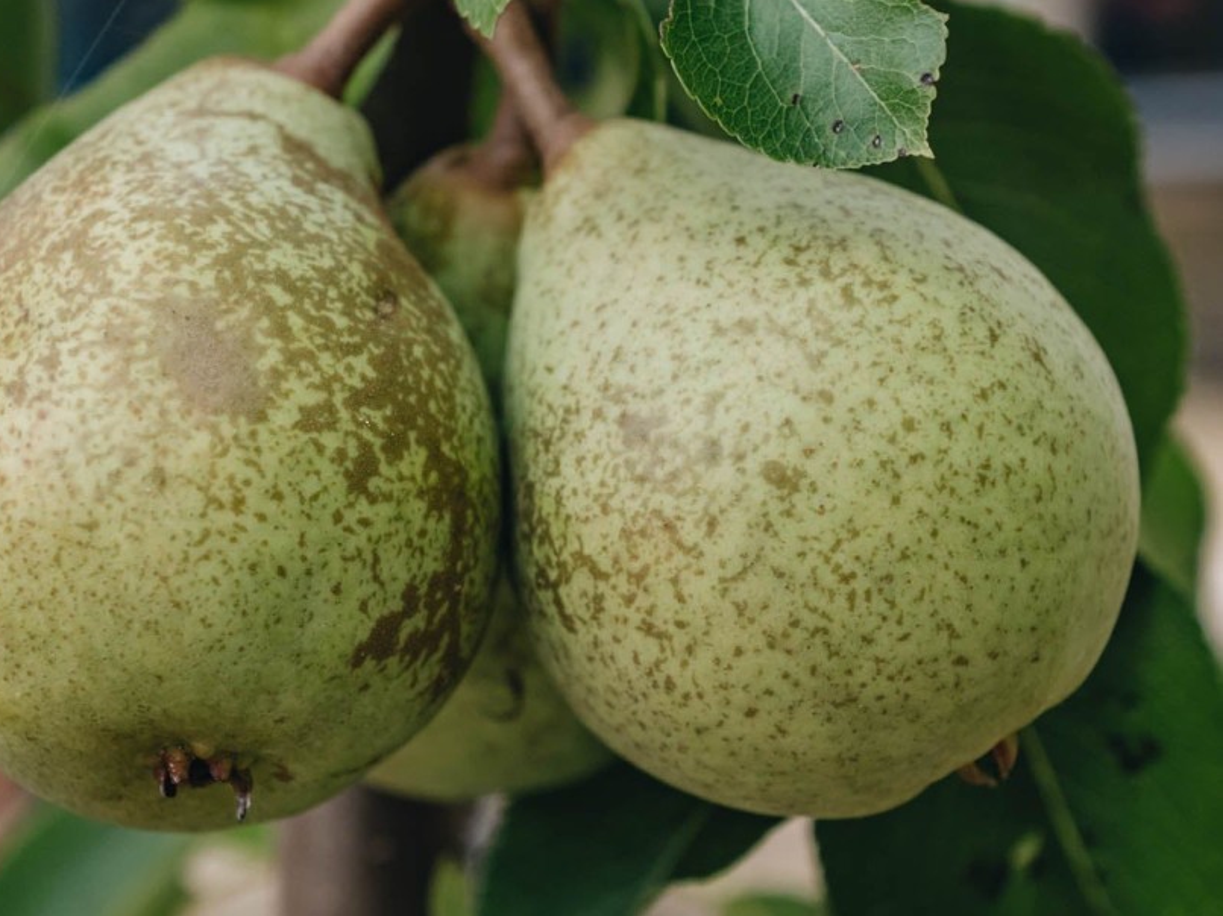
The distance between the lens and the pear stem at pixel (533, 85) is 41 centimeters.
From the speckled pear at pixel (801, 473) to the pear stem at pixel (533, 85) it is 9 centimeters.
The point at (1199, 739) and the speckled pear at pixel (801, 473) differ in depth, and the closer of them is the speckled pear at pixel (801, 473).
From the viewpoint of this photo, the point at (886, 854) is 44 centimeters away.
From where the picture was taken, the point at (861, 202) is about 36 centimeters away.
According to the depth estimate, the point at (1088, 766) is 44 centimeters from the camera.
